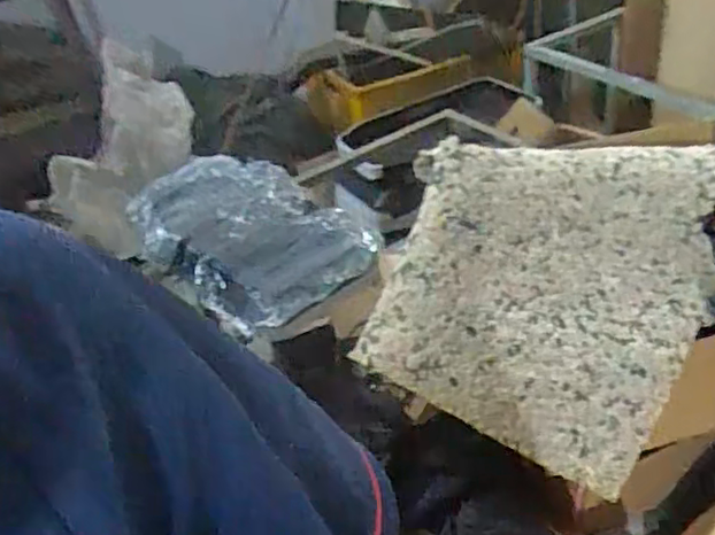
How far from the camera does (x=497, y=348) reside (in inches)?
51.36

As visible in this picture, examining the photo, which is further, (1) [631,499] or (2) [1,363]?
(1) [631,499]

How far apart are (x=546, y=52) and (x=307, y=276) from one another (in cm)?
156.0

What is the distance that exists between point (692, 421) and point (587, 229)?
480 mm

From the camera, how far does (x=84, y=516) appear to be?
169 mm

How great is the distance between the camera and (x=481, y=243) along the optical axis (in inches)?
54.29

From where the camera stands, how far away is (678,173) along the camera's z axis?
1427mm

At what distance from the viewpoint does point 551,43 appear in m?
2.602

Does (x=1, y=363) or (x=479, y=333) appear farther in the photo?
(x=479, y=333)

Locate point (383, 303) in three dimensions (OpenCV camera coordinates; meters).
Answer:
(0.053, 0.072, 1.387)

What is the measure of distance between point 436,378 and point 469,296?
16.6cm

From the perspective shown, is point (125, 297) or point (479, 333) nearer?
point (125, 297)

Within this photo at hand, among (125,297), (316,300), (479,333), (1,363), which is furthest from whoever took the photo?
(316,300)

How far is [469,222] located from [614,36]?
1.319m

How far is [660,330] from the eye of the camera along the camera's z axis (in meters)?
1.317

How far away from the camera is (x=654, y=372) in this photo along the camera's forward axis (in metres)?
1.275

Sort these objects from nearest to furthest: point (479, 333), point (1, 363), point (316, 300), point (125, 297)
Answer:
point (1, 363)
point (125, 297)
point (479, 333)
point (316, 300)

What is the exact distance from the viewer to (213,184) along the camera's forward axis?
1900 millimetres

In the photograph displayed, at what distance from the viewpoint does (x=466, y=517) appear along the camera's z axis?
1335 mm

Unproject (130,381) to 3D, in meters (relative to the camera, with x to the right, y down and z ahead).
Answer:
(-0.057, 0.030, 0.190)

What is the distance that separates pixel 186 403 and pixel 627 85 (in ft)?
8.046

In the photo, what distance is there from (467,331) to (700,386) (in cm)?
54.8

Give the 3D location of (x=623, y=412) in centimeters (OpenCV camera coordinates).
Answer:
(50.1, 27.1, 129.5)
